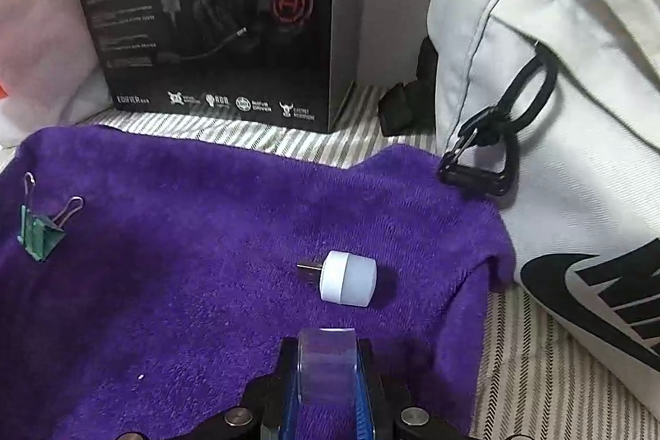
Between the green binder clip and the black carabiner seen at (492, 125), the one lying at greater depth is the green binder clip.
